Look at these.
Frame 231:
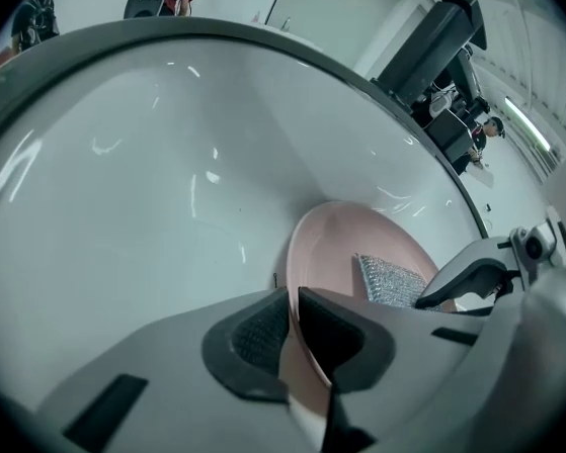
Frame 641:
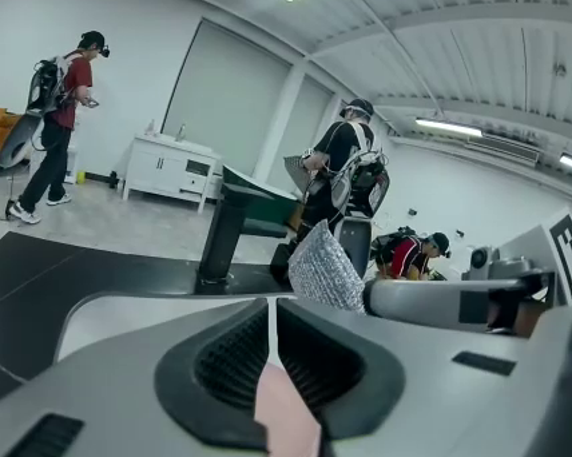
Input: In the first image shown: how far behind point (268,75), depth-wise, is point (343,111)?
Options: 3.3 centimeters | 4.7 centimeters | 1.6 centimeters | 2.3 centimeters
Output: 3.3 centimeters
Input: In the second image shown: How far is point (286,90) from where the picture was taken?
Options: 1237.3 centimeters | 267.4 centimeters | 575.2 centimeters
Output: 267.4 centimeters
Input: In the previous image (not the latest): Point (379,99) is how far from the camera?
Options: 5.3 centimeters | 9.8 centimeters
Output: 9.8 centimeters
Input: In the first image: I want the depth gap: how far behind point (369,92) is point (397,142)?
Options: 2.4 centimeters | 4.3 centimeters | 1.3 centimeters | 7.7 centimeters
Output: 4.3 centimeters
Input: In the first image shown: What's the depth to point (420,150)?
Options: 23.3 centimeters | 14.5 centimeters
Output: 14.5 centimeters
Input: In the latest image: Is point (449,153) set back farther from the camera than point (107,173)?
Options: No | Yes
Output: Yes
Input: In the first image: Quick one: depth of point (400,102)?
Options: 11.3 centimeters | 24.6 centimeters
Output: 11.3 centimeters
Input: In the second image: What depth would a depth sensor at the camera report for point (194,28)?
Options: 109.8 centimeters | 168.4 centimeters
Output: 168.4 centimeters
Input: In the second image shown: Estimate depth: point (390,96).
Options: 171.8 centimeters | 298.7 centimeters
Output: 298.7 centimeters
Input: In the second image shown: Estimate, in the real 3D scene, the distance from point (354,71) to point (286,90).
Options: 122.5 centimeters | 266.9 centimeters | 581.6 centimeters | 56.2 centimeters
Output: 122.5 centimeters
